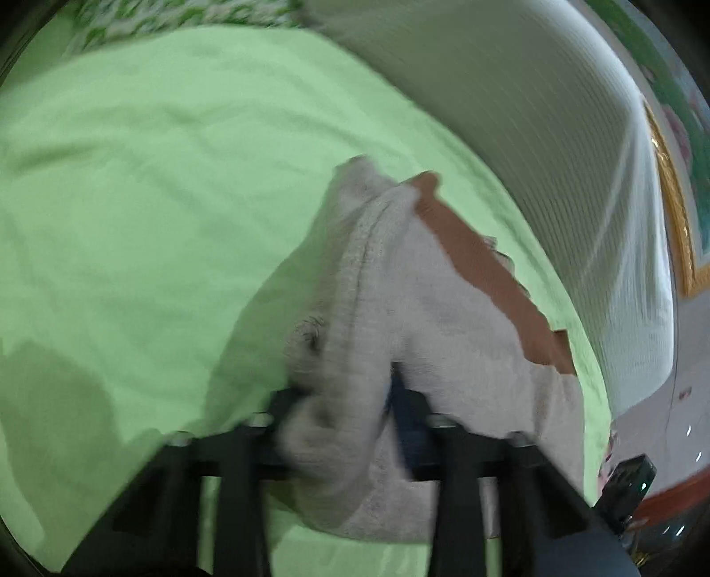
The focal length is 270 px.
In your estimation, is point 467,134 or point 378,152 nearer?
point 378,152

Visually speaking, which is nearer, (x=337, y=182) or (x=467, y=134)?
(x=337, y=182)

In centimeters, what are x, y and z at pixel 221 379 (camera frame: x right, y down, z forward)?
(-5.9, 3.7, 11.2)

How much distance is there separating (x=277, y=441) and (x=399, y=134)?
319 mm

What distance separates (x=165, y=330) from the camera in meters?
0.104

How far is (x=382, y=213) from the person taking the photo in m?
0.149

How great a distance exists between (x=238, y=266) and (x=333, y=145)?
14.9 centimetres

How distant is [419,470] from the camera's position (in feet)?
0.217

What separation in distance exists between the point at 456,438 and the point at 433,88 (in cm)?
43.4

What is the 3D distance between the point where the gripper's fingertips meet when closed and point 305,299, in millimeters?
48

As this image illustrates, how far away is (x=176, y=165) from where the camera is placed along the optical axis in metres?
0.132

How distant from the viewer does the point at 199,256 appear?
0.126 m

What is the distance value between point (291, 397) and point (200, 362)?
0.162 feet

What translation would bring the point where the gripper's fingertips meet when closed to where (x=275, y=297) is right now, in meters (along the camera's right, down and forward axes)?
(-0.040, -0.035, 0.013)

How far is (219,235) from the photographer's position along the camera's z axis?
0.447ft

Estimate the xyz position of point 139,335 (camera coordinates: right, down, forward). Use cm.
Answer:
(-9.5, 1.7, 9.6)

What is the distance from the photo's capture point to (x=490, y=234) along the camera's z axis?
31.5 cm

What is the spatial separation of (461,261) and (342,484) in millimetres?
196

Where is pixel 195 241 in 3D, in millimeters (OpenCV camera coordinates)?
(-82, -30, 127)

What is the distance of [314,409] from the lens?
0.088m

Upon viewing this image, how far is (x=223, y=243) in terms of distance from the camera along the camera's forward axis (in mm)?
136

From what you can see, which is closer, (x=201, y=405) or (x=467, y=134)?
(x=201, y=405)

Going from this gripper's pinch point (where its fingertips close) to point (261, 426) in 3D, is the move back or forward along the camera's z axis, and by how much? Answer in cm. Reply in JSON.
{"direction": "back", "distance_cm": 5.4}

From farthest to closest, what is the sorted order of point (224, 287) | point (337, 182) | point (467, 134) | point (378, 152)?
point (467, 134) → point (378, 152) → point (337, 182) → point (224, 287)

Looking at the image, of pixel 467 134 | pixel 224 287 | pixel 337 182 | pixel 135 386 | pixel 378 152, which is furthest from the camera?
pixel 467 134

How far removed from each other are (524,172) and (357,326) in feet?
1.202

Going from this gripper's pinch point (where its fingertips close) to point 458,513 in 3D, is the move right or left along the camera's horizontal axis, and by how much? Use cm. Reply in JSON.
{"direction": "right", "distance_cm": 2.4}
